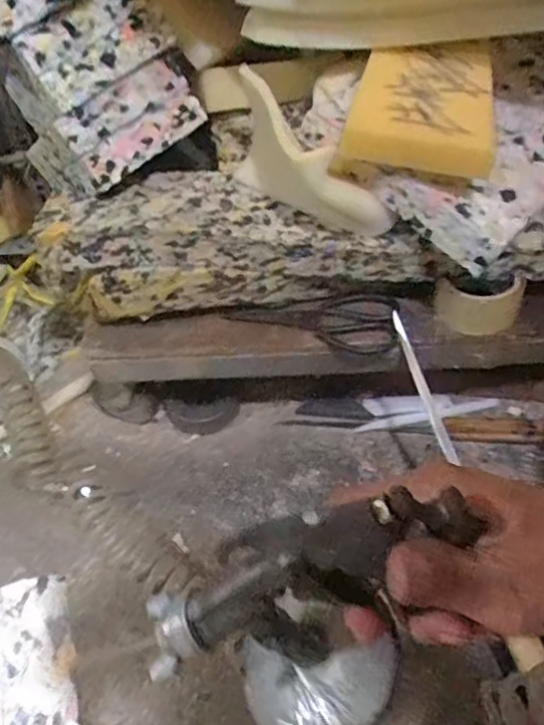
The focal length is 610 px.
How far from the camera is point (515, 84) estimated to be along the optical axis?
2.413ft

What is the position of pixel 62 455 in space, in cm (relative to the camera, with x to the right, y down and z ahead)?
(-29.1, 12.9, 84.3)

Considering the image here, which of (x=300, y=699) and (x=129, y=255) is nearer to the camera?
(x=300, y=699)

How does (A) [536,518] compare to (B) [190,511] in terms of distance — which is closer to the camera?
(A) [536,518]

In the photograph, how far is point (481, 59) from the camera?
671 mm

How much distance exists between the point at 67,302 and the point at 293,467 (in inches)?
20.53

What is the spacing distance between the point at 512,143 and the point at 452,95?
11.6 cm

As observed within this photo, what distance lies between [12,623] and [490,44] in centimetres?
75.0

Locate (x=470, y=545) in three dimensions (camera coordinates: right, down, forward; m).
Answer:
(0.075, 0.069, 0.230)

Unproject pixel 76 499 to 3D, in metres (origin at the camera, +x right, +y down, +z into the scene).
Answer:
(-0.249, 0.175, 0.775)

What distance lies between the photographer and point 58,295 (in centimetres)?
108.9

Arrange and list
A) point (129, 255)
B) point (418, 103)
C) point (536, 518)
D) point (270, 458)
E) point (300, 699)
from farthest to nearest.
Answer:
point (270, 458) → point (129, 255) → point (418, 103) → point (300, 699) → point (536, 518)

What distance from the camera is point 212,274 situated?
697 millimetres

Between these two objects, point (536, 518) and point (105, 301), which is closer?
point (536, 518)

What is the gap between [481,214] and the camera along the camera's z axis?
0.63m

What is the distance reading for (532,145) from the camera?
2.326ft

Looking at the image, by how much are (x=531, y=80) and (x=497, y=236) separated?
0.26m

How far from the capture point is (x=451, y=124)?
1.961 ft

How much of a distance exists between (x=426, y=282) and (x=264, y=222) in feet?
0.68

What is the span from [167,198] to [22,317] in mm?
495

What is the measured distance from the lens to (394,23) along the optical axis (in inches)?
27.48

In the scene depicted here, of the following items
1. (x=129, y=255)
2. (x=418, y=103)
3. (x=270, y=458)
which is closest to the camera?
(x=418, y=103)

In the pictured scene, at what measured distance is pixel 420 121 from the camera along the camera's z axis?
1.970 ft
